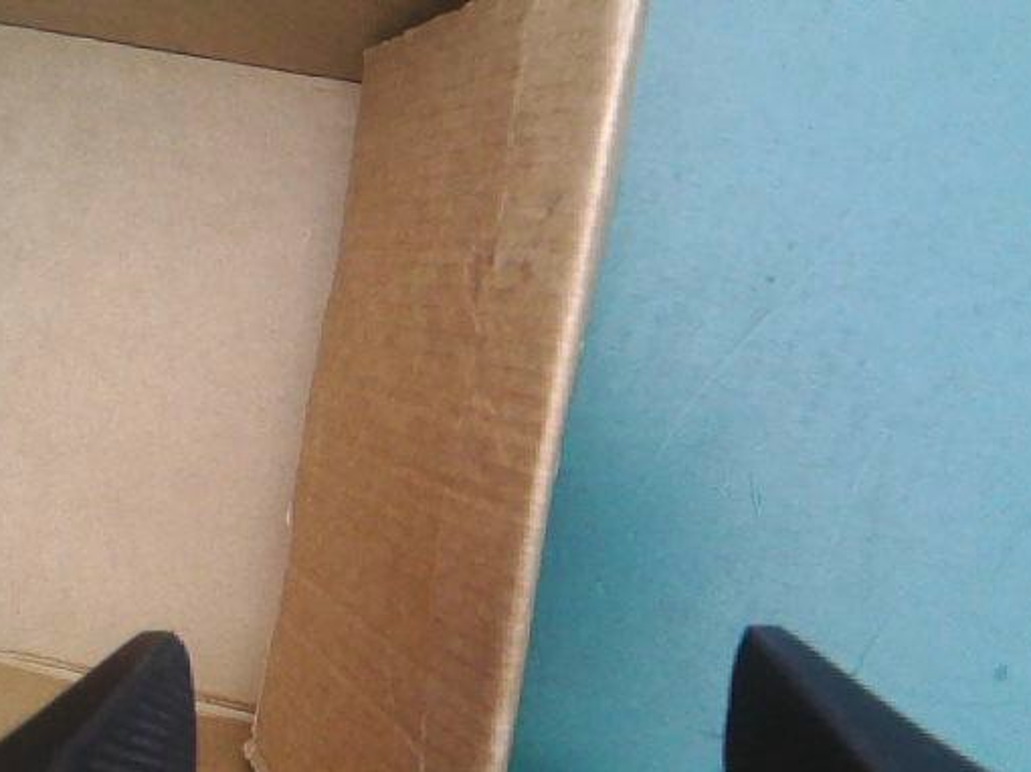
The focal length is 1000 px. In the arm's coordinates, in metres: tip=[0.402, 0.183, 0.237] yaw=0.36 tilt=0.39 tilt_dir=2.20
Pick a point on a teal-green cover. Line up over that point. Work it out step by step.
Teal-green cover: at (827, 304)
Spot straight below the gripper: (468, 657)
Gap right in the picture ≈ 0.082 m
Gap up in the picture ≈ 0.070 m
Picture right, in the arm's axes = (cos(yaw), sin(yaw)) = (cos(0.36), sin(0.36)) = (0.936, 0.352)
Picture up, in the arm's axes = (-sin(yaw), cos(yaw)) = (-0.352, 0.936)
Move = gap right × picture right + gap up × picture up = 0.082 × (0.936, 0.352) + 0.070 × (-0.352, 0.936) = (0.052, 0.094) m
Goal = tip + move = (0.402, 0.183) + (0.052, 0.094) = (0.454, 0.277) m
Length of the move = √(0.052² + 0.094²) = 0.107 m
Already lined up (within 0.02 m)? 0.107 ≥ 0.02, so no
